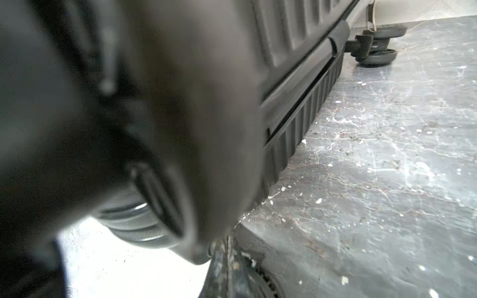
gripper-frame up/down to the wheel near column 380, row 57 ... up by 3.6 inches
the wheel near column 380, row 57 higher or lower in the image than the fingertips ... higher
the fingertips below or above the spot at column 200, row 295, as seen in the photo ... above
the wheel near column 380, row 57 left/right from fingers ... right by 9.0 inches
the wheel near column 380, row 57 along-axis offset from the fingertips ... 9.1 inches
